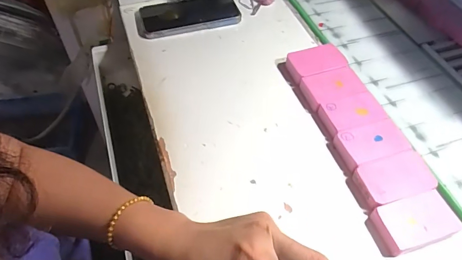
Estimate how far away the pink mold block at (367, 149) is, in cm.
38.6
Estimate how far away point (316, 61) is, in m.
0.447
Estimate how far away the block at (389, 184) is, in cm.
35.1
